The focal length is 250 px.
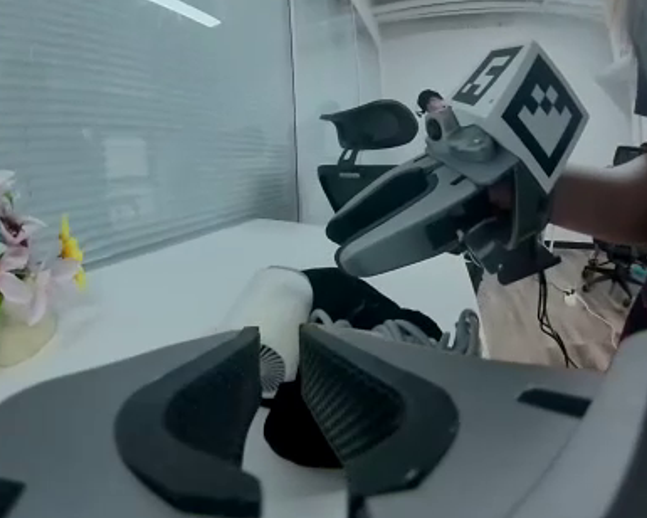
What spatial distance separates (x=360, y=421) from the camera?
0.09 meters

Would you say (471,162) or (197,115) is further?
(197,115)

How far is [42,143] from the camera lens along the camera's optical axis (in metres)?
0.24

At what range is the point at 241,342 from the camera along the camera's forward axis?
97mm

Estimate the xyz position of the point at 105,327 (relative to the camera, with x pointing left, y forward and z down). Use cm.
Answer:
(25.8, 24.6, 9.9)

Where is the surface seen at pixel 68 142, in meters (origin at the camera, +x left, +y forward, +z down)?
(0.452, 0.278, -0.185)

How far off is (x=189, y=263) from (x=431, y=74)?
331.9 centimetres

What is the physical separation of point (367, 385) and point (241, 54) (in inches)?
35.45

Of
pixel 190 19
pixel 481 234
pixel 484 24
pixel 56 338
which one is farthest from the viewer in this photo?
pixel 484 24

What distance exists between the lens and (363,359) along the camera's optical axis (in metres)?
0.09

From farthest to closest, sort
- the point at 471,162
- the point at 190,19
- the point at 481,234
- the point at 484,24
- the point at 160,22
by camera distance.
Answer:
1. the point at 484,24
2. the point at 190,19
3. the point at 160,22
4. the point at 481,234
5. the point at 471,162

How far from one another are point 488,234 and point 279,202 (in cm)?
87.8

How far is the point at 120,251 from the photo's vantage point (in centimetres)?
43.5

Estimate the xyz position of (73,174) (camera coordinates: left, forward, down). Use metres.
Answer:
(0.450, 0.305, -0.131)

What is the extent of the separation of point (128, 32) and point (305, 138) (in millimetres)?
832

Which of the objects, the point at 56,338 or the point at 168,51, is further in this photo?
the point at 168,51

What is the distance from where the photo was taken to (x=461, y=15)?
6.634ft

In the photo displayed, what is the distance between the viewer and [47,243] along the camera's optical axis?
7.26 inches

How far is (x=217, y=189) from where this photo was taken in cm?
66.1

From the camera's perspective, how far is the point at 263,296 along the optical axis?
21.0cm

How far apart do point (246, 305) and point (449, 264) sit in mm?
433

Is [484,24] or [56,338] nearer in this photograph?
[56,338]
